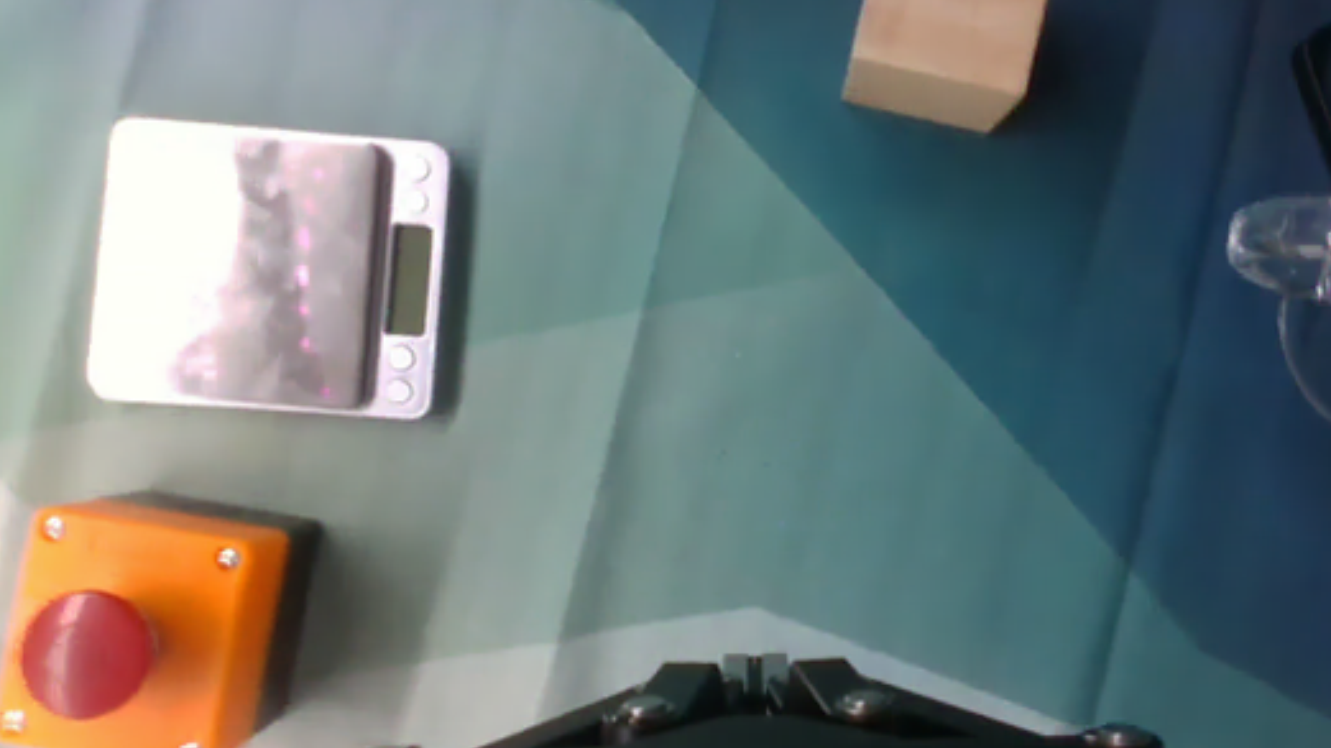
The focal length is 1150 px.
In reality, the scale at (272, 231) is 124 mm wide.
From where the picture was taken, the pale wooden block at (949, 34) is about 388 mm away.
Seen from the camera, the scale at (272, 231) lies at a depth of 425 mm.
